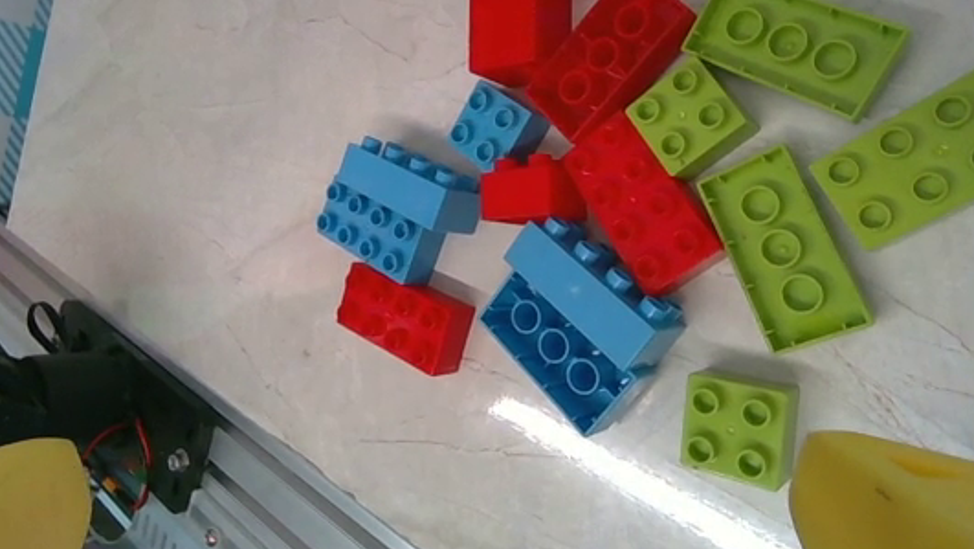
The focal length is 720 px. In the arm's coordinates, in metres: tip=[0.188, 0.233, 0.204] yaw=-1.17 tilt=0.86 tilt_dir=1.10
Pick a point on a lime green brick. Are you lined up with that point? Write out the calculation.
Lime green brick: pixel (943, 153)
Where the gripper would land if it went straight down: (775, 370)
Error right in the image: about 0.056 m
Error up in the image: about 0.064 m
Image right, in the arm's axes = (cos(yaw), sin(yaw)) = (cos(-1.17), sin(-1.17)) = (0.390, -0.921)
Image up, in the arm's axes = (-sin(yaw), cos(yaw)) = (0.921, 0.390)
Move = error right * image right + error up * image up = 0.056 * (0.390, -0.921) + 0.064 * (0.921, 0.390) = (0.081, -0.027) m
New position = tip + move = (0.188, 0.233) + (0.081, -0.027) = (0.269, 0.206) m
Distance to move = sqrt(0.081^2 + (-0.027)^2) = 0.085 m
Lined up (within 0.02 m)? 0.085 >= 0.02, so no
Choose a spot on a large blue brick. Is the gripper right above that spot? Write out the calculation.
Large blue brick: pixel (569, 270)
Where the gripper would land if it went straight down: (775, 370)
Error right in the image: about -0.061 m
Error up in the image: about 0.037 m
Image right, in the arm's axes = (cos(yaw), sin(yaw)) = (cos(-1.17), sin(-1.17)) = (0.390, -0.921)
Image up, in the arm's axes = (-sin(yaw), cos(yaw)) = (0.921, 0.390)
Move = error right * image right + error up * image up = -0.061 * (0.390, -0.921) + 0.037 * (0.921, 0.390) = (0.010, 0.071) m
New position = tip + move = (0.188, 0.233) + (0.010, 0.071) = (0.198, 0.304) m
Distance to move = sqrt(0.010^2 + 0.071^2) = 0.072 m
Lined up (within 0.02 m)? 0.072 >= 0.02, so no
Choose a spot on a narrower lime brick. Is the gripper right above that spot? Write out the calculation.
Narrower lime brick: pixel (692, 123)
Where the gripper would land if it went straight down: (775, 370)
Error right in the image: about -0.016 m
Error up in the image: about 0.086 m
Image right, in the arm's axes = (cos(yaw), sin(yaw)) = (cos(-1.17), sin(-1.17)) = (0.390, -0.921)
Image up, in the arm's axes = (-sin(yaw), cos(yaw)) = (0.921, 0.390)
Move = error right * image right + error up * image up = -0.016 * (0.390, -0.921) + 0.086 * (0.921, 0.390) = (0.073, 0.048) m
New position = tip + move = (0.188, 0.233) + (0.073, 0.048) = (0.261, 0.281) m
Distance to move = sqrt(0.073^2 + 0.048^2) = 0.087 m
Lined up (within 0.02 m)? 0.087 >= 0.02, so no
